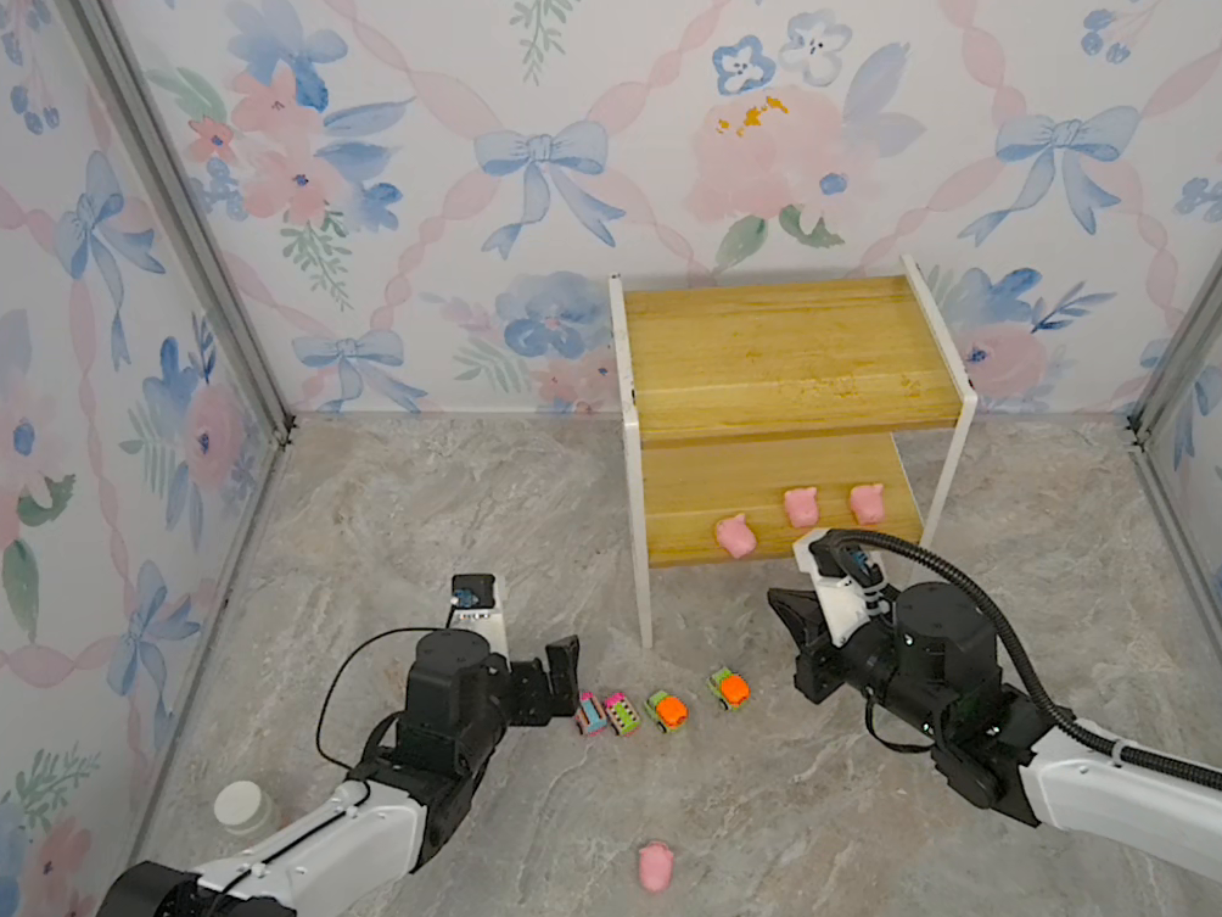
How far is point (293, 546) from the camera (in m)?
1.096
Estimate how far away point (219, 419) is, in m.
1.136
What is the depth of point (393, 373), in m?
1.206
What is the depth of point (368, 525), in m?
1.118
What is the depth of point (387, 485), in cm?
115.7
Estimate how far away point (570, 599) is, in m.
1.051
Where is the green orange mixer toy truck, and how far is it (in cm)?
(670, 711), 93.0 cm
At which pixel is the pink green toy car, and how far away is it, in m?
(624, 719), 0.922 m
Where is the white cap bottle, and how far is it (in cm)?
(239, 806), 81.7 cm
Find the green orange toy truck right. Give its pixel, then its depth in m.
(732, 689), 0.948 m
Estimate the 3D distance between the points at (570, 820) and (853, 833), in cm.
27.6
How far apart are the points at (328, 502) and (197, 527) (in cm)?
14.9
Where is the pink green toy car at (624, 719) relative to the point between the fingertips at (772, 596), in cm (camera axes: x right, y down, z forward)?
-13.9, 13.3, 8.8
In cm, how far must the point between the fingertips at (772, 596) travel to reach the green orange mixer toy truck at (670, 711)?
18.4
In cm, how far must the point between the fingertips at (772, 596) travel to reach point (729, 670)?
17.1
